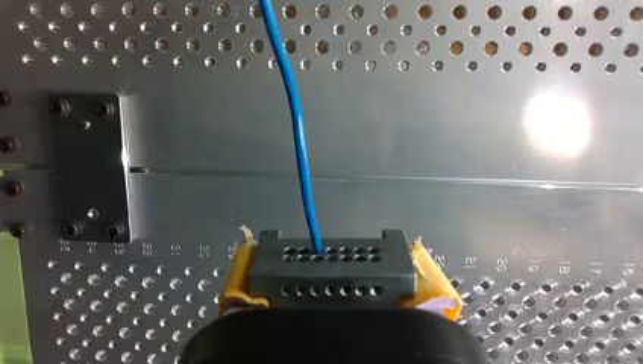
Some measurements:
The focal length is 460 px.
**Question:** What's the range from the camera to the surface at [578, 170] in centimeters? Round it. Write numbers in words.
**Answer:** twenty-eight centimetres

**Question:** What's the depth of the surface at [345, 178] in this frame in centimeters? Round it. Write numbers in words.
**Answer:** thirty centimetres

**Question:** What is the distance between the camera and the surface at [167, 252] in centimeters? Round it. Write numbers in words.
**Answer:** thirty-two centimetres

**Question:** Compute the depth of the surface at [235, 73] in camera coordinates. I need it in centimeters. Round it. Write numbers in words.
**Answer:** twenty-nine centimetres

**Question:** Depth reading at the surface at [475, 299] in centimeters? Round it. Write numbers in words.
**Answer:** thirty-one centimetres

**Question:** How far is it from the surface at [317, 53] over to the surface at [167, 252] in centimeters? Round it. Write numbers in words.
**Answer:** seventeen centimetres

